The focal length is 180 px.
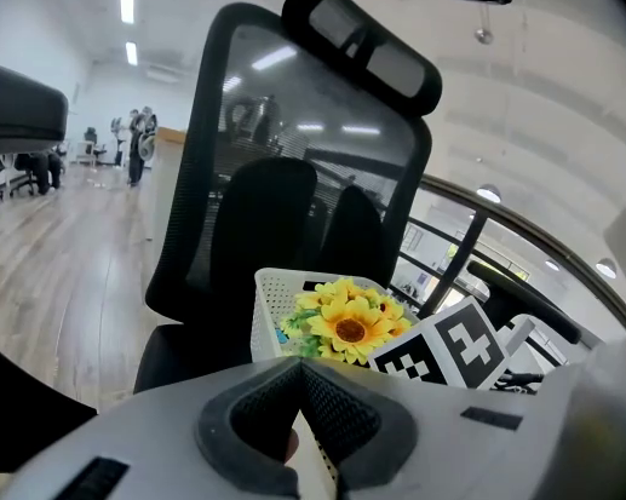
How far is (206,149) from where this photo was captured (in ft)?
0.638

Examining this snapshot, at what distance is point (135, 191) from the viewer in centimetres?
199.5

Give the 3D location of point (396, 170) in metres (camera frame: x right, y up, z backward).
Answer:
(0.187, 0.180, -0.384)

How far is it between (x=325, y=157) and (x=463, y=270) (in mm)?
853

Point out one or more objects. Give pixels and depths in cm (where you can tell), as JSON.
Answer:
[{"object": "sunflowers", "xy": [349, 325], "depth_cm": 21.2}, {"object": "white perforated basket", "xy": [270, 305]}, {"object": "black office chair", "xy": [270, 118], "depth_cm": 23.5}]

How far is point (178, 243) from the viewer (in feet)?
0.652

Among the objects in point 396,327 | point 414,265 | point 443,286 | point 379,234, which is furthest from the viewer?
point 414,265

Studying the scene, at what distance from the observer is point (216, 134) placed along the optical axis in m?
0.199

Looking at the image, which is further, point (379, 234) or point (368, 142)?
point (379, 234)

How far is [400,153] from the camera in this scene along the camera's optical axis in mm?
381

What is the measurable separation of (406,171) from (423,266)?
64.2cm

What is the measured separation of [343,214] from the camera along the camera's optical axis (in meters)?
0.336

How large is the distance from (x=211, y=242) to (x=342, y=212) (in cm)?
22.5

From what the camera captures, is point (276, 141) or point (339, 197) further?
point (339, 197)

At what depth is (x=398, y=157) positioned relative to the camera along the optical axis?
0.382 metres

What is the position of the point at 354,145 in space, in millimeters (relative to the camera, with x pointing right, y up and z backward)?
(78, 194, -321)

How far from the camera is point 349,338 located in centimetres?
20.1

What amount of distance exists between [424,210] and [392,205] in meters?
0.630
